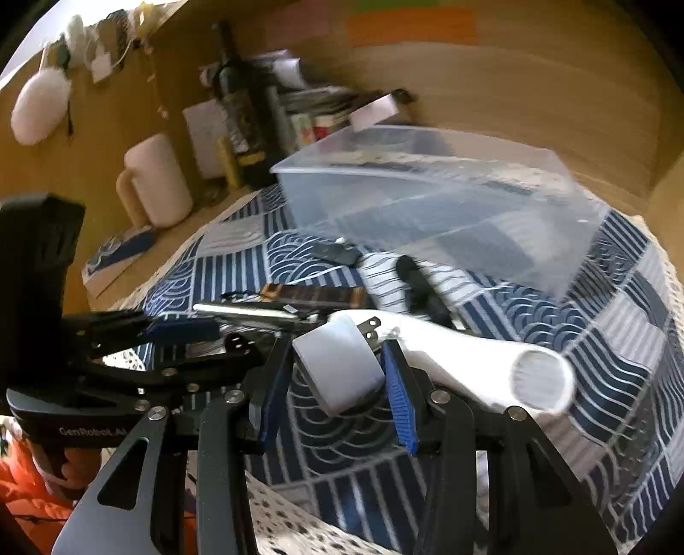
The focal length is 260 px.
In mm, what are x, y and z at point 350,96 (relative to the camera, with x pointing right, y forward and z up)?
(21, 313, 272)

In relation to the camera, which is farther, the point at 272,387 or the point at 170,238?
the point at 170,238

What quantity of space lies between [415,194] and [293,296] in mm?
110

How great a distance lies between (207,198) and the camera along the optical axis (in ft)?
1.341

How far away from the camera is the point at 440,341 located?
0.122 meters

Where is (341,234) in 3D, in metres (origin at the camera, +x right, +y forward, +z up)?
(0.005, 0.229, 0.043)

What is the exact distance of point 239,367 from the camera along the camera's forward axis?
130mm

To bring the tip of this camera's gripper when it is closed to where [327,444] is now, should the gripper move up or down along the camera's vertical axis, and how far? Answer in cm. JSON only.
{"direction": "down", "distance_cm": 4.7}

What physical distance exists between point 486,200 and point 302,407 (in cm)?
16.5

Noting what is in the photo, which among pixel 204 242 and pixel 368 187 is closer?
pixel 368 187

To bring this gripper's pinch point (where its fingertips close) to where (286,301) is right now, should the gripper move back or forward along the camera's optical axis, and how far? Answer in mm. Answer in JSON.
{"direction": "forward", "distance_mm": 55}

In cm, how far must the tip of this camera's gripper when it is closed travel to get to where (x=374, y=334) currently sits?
2.2

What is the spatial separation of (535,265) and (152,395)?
239mm

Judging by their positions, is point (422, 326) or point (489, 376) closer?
point (489, 376)

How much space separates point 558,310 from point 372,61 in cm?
42.2

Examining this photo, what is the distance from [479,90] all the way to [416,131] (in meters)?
0.150

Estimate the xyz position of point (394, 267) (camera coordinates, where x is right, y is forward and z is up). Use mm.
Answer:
(44, 193, 12)

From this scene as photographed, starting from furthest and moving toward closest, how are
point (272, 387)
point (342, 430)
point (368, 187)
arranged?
1. point (368, 187)
2. point (342, 430)
3. point (272, 387)

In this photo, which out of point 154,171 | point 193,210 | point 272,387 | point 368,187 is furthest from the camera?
point 193,210

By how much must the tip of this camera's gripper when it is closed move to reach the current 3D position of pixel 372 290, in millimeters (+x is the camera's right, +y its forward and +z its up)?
(26, 63, 31)

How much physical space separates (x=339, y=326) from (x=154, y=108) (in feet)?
1.551

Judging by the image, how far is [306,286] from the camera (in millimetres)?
193

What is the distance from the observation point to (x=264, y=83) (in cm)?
29.0

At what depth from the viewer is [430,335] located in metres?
0.126

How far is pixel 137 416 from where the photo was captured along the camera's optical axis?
2.65 inches

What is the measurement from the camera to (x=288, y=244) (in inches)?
9.82

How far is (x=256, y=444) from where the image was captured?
0.207 feet
